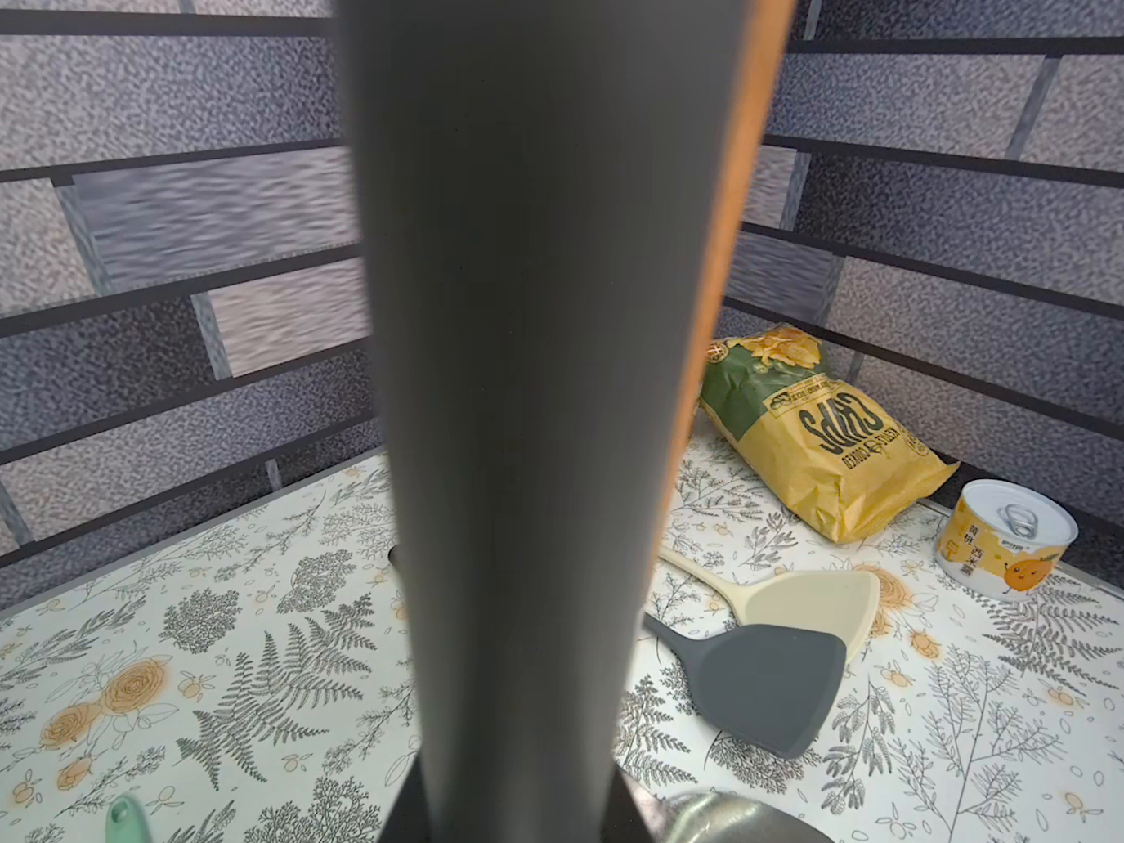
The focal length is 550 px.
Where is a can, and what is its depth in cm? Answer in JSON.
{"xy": [1010, 529], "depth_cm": 43.8}
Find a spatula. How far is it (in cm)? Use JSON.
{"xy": [765, 672], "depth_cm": 37.1}
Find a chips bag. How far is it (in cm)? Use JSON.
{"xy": [847, 468], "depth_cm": 52.4}
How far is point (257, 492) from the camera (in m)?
0.598
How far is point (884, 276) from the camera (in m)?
0.588
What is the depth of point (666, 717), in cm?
38.0
